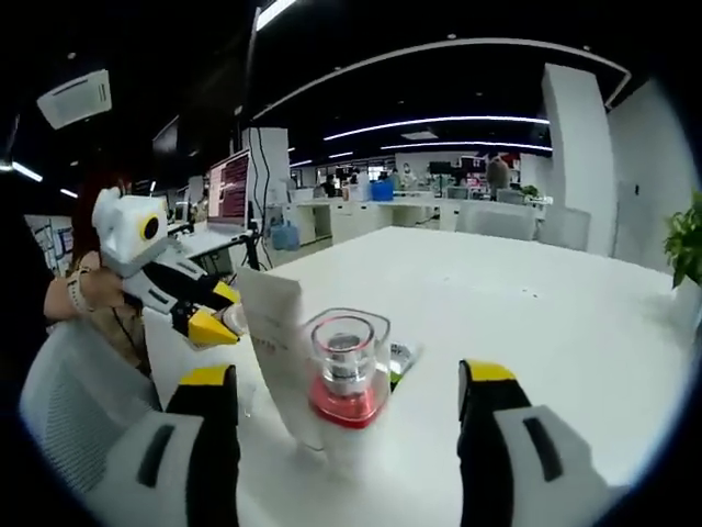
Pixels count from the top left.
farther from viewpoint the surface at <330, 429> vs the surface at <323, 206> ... the surface at <323, 206>
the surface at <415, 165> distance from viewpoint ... 192.9in
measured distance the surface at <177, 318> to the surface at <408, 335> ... 12.2in
